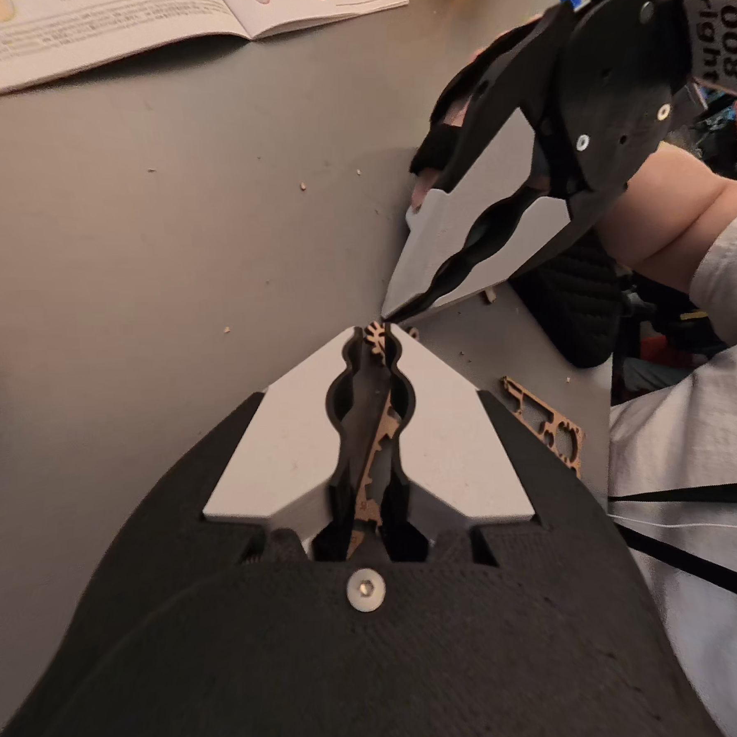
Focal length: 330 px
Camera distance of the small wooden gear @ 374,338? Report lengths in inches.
6.6 inches

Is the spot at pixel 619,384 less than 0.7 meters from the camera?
no

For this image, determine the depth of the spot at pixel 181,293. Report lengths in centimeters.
12.7 centimeters

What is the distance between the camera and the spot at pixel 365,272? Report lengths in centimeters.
17.5 centimeters

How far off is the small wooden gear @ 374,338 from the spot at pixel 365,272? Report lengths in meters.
0.037 meters

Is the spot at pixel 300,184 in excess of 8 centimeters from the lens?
yes

